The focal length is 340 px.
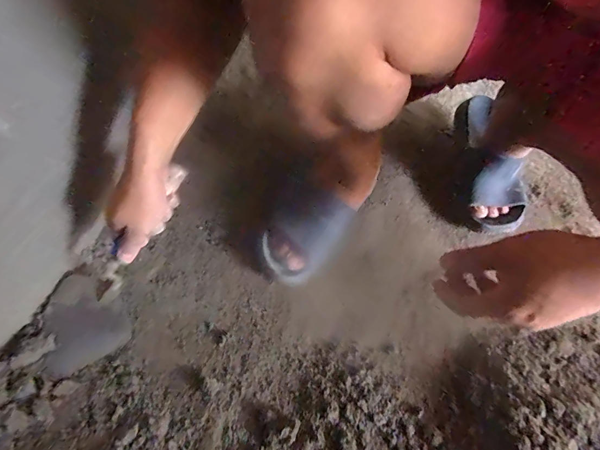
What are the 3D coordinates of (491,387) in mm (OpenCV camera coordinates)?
(253, 216, 472)

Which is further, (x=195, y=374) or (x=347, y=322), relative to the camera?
(x=347, y=322)

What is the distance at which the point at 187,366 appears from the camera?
47.1 centimetres

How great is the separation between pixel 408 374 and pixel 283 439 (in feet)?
0.632

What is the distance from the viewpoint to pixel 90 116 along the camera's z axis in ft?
1.432

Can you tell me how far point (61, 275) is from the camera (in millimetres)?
483

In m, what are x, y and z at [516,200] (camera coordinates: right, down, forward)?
(0.371, -0.041, 0.615)

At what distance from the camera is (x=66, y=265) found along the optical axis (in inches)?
19.18

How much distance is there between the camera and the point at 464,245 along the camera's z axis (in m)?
0.623

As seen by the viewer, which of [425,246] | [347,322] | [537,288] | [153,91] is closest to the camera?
[537,288]

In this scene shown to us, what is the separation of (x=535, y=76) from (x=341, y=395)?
540 millimetres

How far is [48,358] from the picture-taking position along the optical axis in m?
0.433

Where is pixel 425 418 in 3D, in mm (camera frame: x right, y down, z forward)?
(164, 254, 460)

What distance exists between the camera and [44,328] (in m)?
0.441

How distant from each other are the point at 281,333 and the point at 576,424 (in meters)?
0.381

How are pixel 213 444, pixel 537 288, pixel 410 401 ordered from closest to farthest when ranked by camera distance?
pixel 537 288, pixel 213 444, pixel 410 401

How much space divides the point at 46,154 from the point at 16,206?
0.072 metres

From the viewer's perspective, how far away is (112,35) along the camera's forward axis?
0.410 m

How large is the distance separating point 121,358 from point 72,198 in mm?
232

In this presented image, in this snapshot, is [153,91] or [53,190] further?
[53,190]

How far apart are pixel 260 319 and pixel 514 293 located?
12.93 inches

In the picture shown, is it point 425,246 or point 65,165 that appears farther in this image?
point 425,246

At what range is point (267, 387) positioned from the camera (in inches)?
18.41
